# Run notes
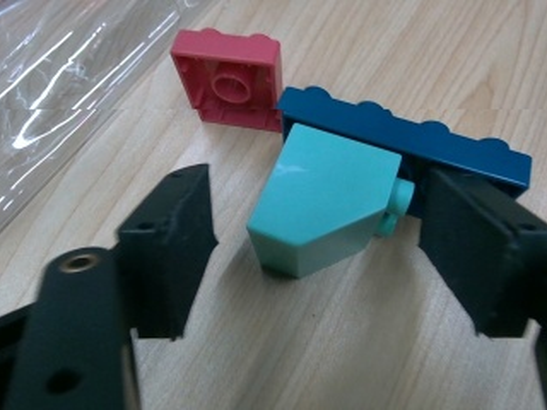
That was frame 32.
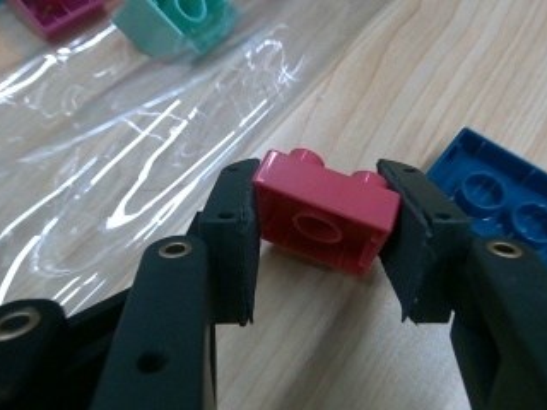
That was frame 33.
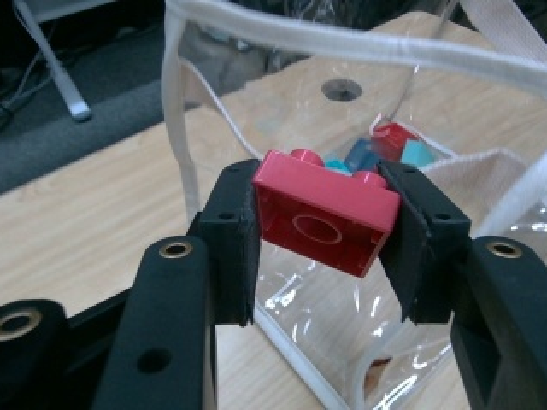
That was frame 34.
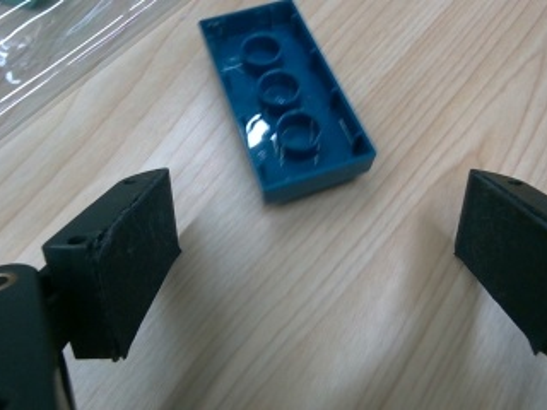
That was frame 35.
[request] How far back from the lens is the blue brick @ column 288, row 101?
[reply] I'd say 103 mm.
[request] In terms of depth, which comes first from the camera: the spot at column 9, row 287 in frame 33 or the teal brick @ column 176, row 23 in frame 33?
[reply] The spot at column 9, row 287 in frame 33, I think.
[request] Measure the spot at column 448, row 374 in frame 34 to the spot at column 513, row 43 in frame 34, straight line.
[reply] Looks like 232 mm.
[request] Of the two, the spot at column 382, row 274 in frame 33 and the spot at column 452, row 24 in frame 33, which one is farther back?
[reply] The spot at column 452, row 24 in frame 33 is further away.
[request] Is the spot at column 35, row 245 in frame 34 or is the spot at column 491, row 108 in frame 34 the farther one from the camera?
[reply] The spot at column 491, row 108 in frame 34, it's more distant.
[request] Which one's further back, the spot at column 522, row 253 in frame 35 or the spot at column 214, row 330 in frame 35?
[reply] The spot at column 214, row 330 in frame 35, it's more distant.
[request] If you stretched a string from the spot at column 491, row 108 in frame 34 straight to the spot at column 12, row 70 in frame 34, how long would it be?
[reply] Estimated: 2042 mm.
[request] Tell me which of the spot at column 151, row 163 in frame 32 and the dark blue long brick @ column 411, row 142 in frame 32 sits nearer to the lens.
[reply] The dark blue long brick @ column 411, row 142 in frame 32, by the look of it.
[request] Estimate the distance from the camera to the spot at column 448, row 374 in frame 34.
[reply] I'd say 232 mm.
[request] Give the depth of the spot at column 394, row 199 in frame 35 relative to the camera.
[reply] Close to 106 mm.
